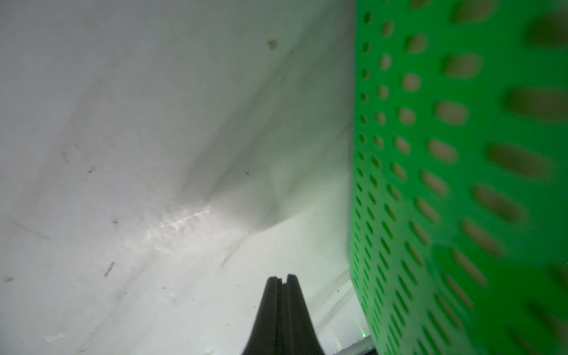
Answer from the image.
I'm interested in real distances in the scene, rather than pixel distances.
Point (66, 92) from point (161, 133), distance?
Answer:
approx 3.0 cm
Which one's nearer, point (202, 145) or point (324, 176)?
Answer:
Point (202, 145).
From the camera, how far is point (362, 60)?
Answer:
Roughly 8.3 cm from the viewpoint.
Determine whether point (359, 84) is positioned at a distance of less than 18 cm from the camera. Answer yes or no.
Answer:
Yes
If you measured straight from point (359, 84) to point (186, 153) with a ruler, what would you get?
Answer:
roughly 8.1 cm
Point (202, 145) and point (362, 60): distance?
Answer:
My estimate is 7.5 cm.
